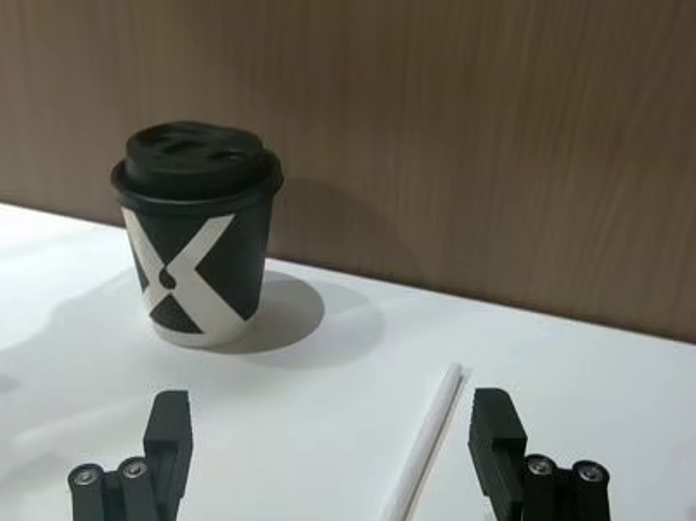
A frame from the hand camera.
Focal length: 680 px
What's the depth of the spot at pixel <660, 322> in this frame?
A) 1780 millimeters
B) 198 millimeters
C) 855 millimeters
D) 411 millimeters
=> D)
From the camera, how far is the straw at pixel <425, 449>?
A) 324 millimeters
B) 197 millimeters
C) 119 millimeters
=> A)
Please give distance of the straw at pixel <425, 449> from the black lid at pixel <196, 158>.
A) 380 millimeters
B) 40 millimeters
C) 180 millimeters
D) 85 millimeters
=> C)
So how far away from us is the black lid at pixel <196, 158> in this picture?
A) 41 millimeters
B) 83 millimeters
C) 338 millimeters
D) 167 millimeters
=> C)
